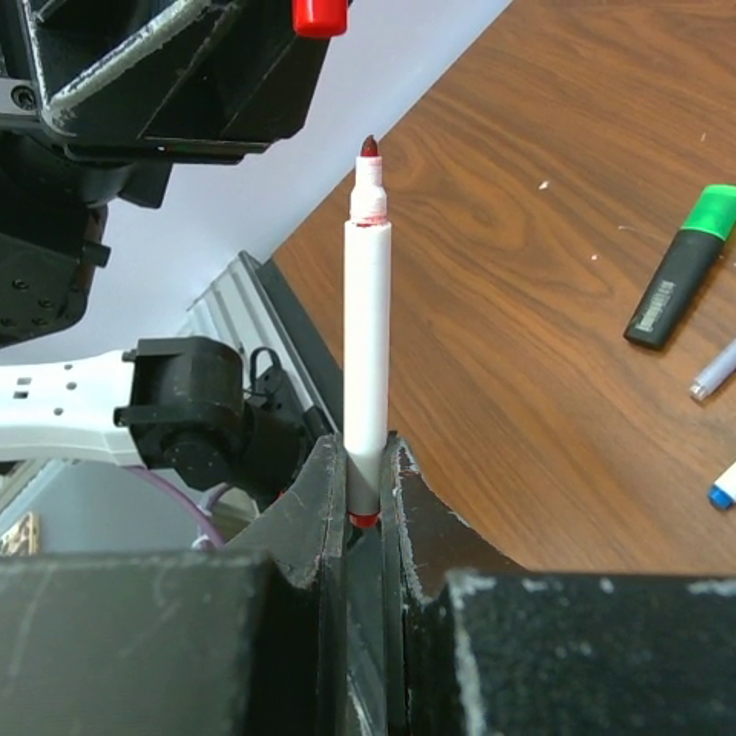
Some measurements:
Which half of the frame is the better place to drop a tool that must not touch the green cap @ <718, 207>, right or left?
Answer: left
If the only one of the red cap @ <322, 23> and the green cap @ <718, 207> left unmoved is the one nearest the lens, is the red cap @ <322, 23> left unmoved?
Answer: yes
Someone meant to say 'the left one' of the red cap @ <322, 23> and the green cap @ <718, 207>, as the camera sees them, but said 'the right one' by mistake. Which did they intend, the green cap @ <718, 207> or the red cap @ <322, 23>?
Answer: the red cap
